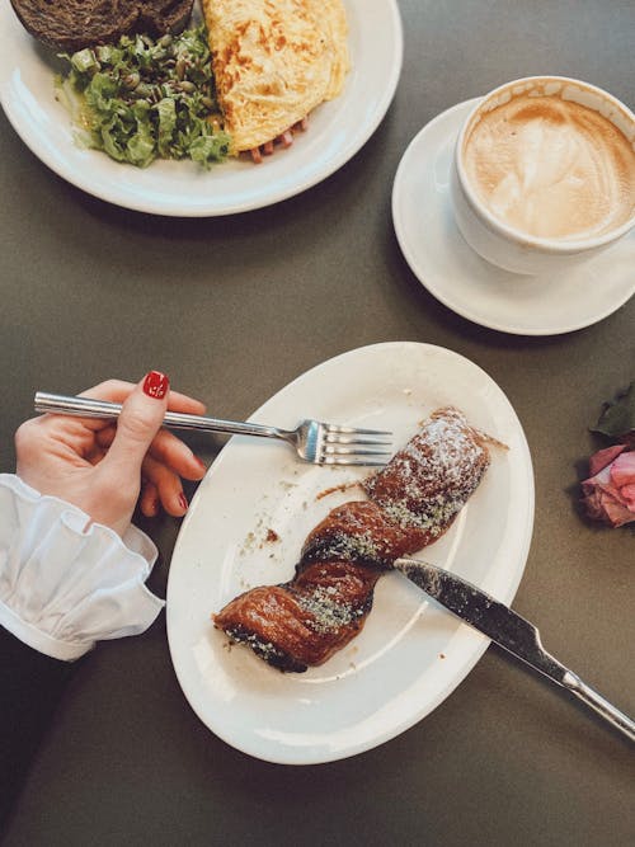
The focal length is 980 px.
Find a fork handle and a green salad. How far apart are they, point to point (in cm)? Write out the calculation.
Fork handle: pixel (169, 417), depth ≈ 51.2 cm
Green salad: pixel (146, 99), depth ≈ 56.5 cm
Offset in the image plane ≈ 18.5 cm
Depth offset = 56.5 - 51.2 = 5.3 cm
Distance = √(offset in the image plane² + depth offset²) = √(18.5² + 5.3²) = 19.2 cm
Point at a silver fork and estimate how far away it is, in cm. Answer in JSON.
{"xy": [301, 437], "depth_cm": 52.1}
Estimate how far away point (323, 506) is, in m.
0.53
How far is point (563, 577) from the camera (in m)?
0.54
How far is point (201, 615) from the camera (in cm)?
50.4
